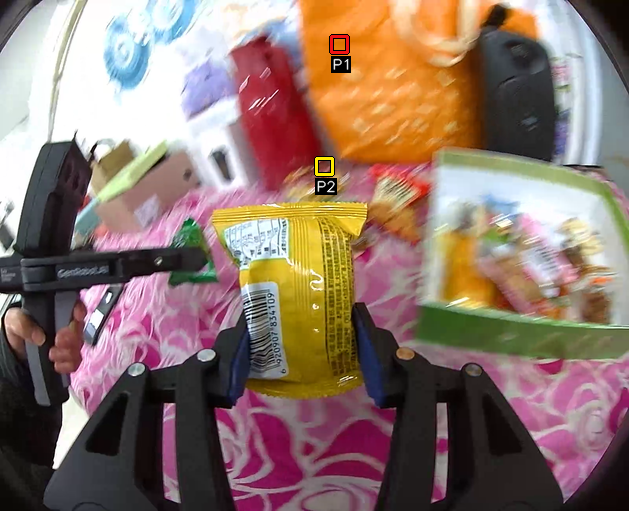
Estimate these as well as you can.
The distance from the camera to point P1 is 23.8cm.
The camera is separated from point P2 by 40.3cm.
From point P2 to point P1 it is 21.2cm.
